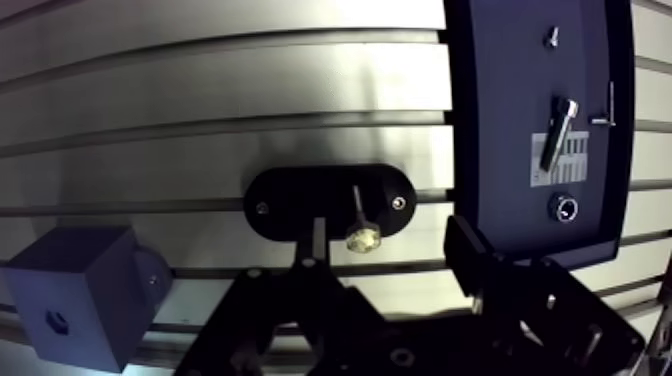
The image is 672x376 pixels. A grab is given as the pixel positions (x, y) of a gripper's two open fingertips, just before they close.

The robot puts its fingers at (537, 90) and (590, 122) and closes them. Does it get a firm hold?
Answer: Yes

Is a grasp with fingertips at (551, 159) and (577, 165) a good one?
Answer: No

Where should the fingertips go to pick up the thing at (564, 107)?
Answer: [[520, 131], [580, 158]]

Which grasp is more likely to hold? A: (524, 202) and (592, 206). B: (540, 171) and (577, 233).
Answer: A

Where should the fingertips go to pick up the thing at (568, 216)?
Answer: [[558, 230], [562, 178]]

